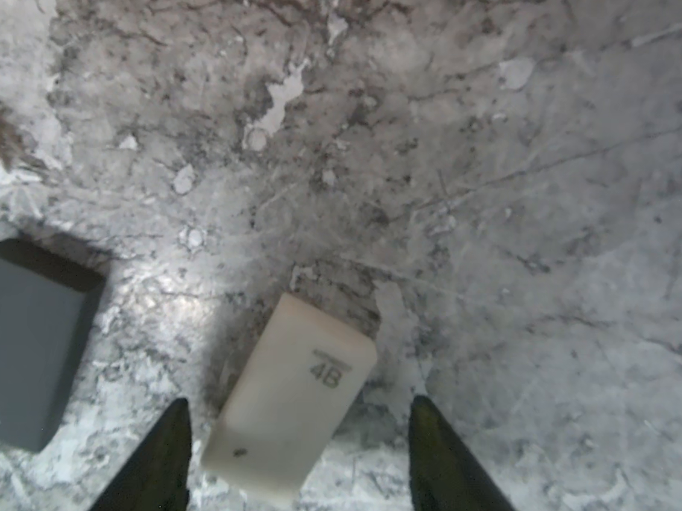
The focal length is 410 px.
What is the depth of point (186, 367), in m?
0.104
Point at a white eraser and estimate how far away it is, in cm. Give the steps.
Position in the image: (313, 359)
Edges: (242, 488), (334, 318)
Size in pixels = √((334 - 242)² + (488 - 318)²) = 193 px
Physical size ≈ 4.6 cm
Distance = focal length × physical size / size in pixels = 410 × 4.6 / 193 = 9.8 cm
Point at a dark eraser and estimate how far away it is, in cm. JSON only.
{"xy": [36, 293], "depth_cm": 9.1}
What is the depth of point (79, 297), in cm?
9.1
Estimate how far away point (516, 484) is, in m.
0.105
